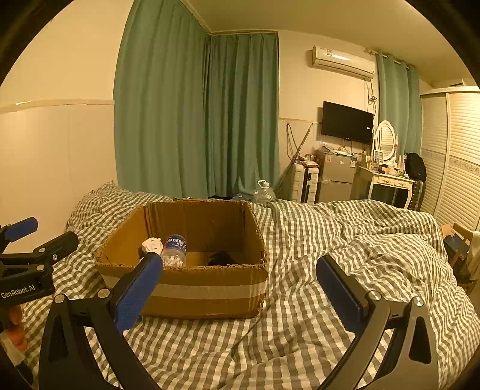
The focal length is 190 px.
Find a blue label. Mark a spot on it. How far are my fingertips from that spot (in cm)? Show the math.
Where the fingertips would meet: at (241, 252), depth ~ 12.9 cm
Blue label: at (175, 241), depth ~ 41.9 cm
Ahead = object depth - fingertip depth = 41.9 - 12.9 = 29.0 cm
Right of the fingertips ~ -15.5 cm
Down from the fingertips ~ 6.0 cm
Straight-line distance = sqrt(ahead**2 + right**2 + down**2) = sqrt(29.0**2 + (-15.5)**2 + 6.0**2) = 33.4 cm
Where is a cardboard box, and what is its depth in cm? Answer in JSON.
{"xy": [197, 290], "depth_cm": 24.0}
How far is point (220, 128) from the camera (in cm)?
232.8
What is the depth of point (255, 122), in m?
2.189
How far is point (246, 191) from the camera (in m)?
2.308
